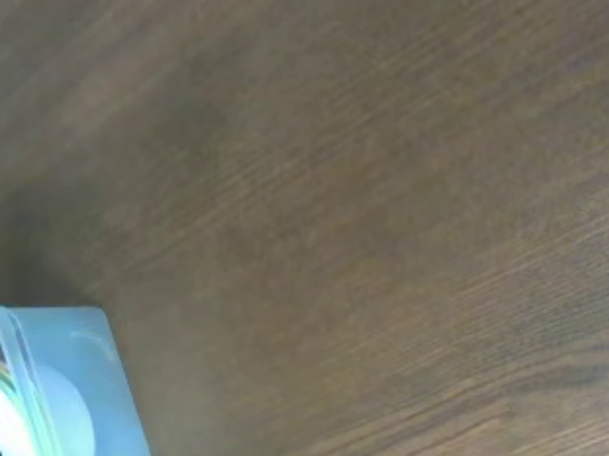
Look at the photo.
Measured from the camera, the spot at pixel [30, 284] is 44 cm away.
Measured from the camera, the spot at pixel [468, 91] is 34 cm away.
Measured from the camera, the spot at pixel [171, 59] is 41 cm away.
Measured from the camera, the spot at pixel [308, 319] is 37 cm away.
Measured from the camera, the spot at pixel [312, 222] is 37 cm away.
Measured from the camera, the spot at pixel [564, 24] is 33 cm away.
